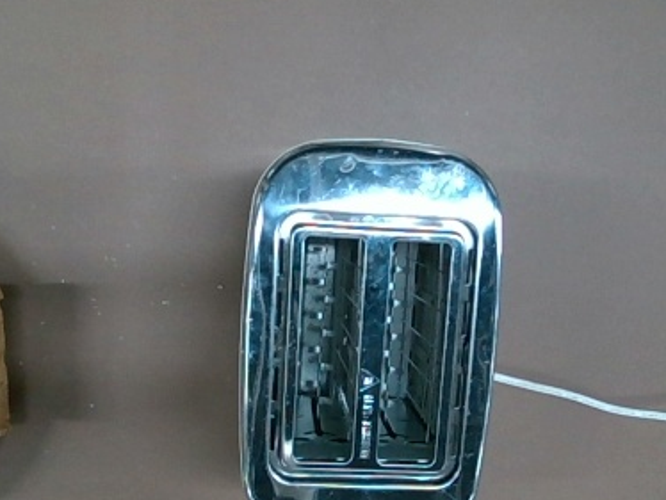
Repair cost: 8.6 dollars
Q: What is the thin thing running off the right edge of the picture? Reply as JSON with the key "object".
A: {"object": "power cord"}
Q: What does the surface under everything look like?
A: It is a plain, brownish-grey surface with a few crumbs scattered on it.
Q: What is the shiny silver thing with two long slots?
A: A toaster
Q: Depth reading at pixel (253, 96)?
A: 573 mm
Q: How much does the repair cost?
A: The repair costs 8.6 dollars.
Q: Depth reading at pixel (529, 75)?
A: 587 mm
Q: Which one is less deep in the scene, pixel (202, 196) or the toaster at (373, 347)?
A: The toaster at (373, 347)
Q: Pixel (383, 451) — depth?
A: 436 mm
